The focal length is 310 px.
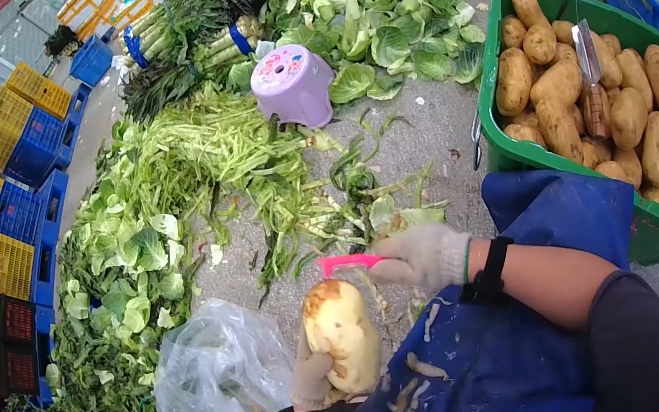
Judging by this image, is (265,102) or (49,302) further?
(49,302)

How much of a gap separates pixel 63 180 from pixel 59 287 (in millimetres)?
1070

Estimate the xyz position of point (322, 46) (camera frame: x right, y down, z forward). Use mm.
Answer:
(-8, -572, 1003)

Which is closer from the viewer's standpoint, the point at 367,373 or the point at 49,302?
the point at 367,373

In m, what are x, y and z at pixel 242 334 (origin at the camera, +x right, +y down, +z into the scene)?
(-0.235, 0.370, 0.796)

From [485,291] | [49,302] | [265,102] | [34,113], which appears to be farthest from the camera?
[34,113]

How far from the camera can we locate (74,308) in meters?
1.03

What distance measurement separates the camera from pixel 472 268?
314 mm

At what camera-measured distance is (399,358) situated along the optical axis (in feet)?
1.49

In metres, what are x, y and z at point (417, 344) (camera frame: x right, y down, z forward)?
(0.158, 0.233, 0.470)

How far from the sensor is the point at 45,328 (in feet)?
3.92

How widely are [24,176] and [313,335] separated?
10.782 feet

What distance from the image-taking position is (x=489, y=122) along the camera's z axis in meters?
0.43

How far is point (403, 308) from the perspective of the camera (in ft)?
2.40

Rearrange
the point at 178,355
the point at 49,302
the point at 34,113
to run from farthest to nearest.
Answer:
1. the point at 34,113
2. the point at 49,302
3. the point at 178,355

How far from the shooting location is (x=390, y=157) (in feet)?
2.90

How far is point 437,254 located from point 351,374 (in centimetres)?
16.7

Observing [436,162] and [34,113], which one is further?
[34,113]

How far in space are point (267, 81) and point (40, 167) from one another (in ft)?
8.65

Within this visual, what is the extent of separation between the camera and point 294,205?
0.93 meters

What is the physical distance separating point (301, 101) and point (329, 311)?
0.75m

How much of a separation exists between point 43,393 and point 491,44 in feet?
8.13

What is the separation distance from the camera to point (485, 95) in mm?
439
